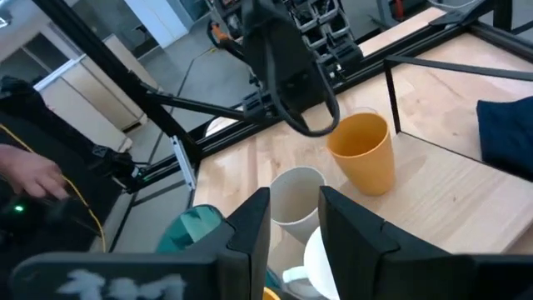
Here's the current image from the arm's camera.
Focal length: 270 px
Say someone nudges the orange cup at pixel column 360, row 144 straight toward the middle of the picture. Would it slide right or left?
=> left
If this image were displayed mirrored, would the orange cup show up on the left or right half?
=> left
